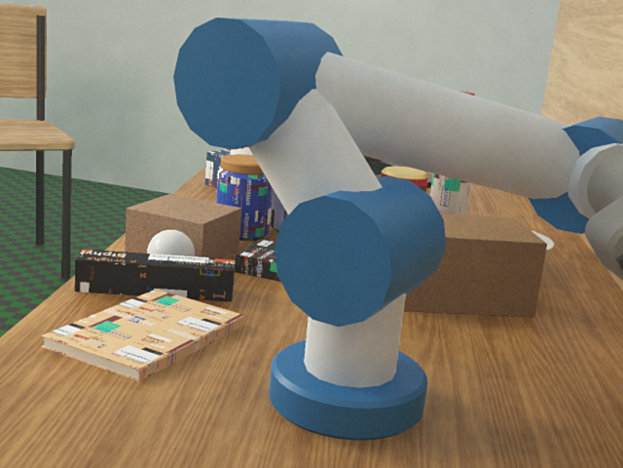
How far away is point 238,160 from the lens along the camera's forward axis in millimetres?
1191

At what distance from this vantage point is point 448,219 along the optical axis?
104.3 cm

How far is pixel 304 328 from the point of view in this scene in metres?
0.907

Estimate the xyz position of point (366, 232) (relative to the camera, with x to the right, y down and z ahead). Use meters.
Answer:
(0.042, -0.001, 0.639)

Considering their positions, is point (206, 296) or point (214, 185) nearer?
point (206, 296)

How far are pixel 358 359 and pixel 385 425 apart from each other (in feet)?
0.190

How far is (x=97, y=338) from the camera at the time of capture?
0.804m

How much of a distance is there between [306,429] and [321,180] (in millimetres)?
205

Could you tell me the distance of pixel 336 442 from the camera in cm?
68.0

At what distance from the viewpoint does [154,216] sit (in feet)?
3.526

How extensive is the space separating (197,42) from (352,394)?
1.031ft

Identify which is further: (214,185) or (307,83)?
(214,185)

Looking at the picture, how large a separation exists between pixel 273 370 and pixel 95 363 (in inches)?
6.79

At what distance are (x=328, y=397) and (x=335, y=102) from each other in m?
0.245

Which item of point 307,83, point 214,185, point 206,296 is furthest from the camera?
point 214,185

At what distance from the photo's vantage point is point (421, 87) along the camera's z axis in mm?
747

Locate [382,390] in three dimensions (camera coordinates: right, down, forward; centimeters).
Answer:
(5.9, 13.1, 69.9)

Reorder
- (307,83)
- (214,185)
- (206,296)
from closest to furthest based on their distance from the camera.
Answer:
(307,83) → (206,296) → (214,185)

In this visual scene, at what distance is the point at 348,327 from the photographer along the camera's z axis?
68.6 cm

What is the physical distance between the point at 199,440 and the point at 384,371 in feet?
0.538

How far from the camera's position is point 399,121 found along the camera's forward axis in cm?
73.0

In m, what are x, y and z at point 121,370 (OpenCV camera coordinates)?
(-0.172, 0.123, 0.762)
